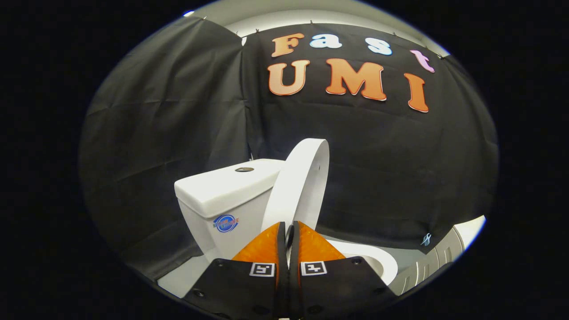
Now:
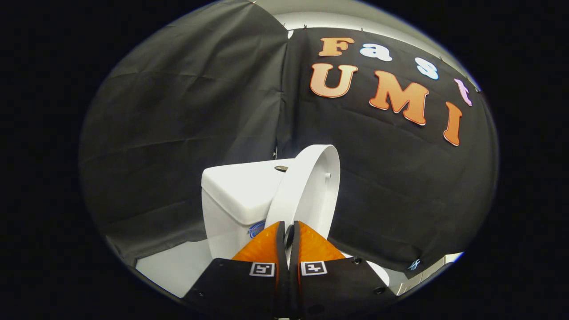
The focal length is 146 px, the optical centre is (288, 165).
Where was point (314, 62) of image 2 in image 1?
[269, 64]
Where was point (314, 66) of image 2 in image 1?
[269, 67]
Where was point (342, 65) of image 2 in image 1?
[294, 61]
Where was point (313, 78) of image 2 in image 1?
[270, 80]
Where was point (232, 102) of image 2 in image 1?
[198, 118]
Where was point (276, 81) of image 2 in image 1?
[237, 90]
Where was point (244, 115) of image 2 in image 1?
[213, 129]
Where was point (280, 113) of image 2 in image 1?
[247, 119]
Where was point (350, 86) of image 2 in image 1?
[306, 79]
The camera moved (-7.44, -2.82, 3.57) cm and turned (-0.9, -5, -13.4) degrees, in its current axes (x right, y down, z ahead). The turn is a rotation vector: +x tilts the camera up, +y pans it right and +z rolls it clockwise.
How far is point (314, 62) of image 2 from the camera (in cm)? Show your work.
In image 1: (269, 64)
Lens distortion: too large to triangulate
Estimated depth ≈ 97.1 cm
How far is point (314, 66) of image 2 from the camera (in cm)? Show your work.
In image 1: (269, 67)
Lens distortion: too large to triangulate
Estimated depth ≈ 97.7 cm
